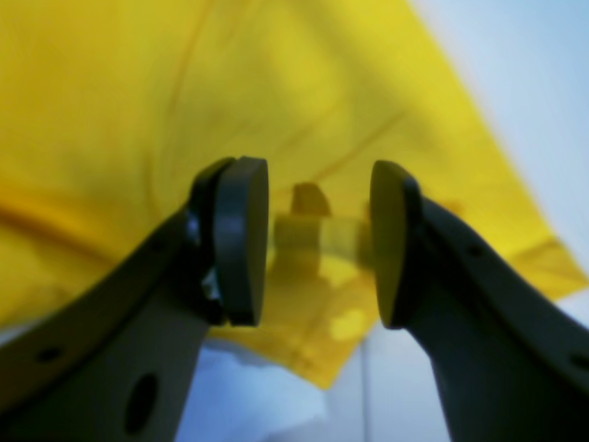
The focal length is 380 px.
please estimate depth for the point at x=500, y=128 15.0 centimeters
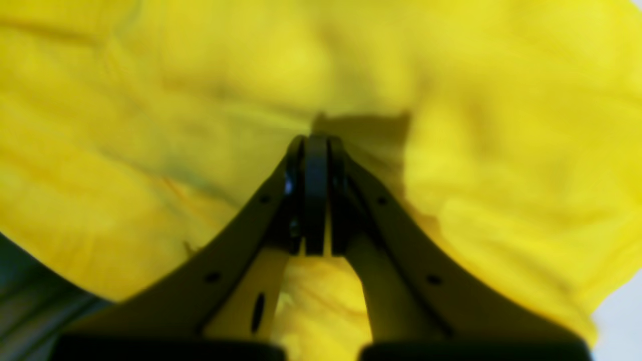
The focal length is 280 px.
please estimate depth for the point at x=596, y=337 12.9 centimeters
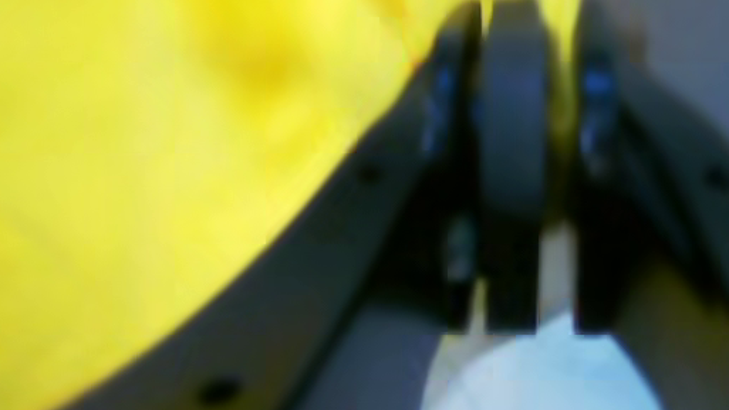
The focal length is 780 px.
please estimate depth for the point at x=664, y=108 8.9 centimeters
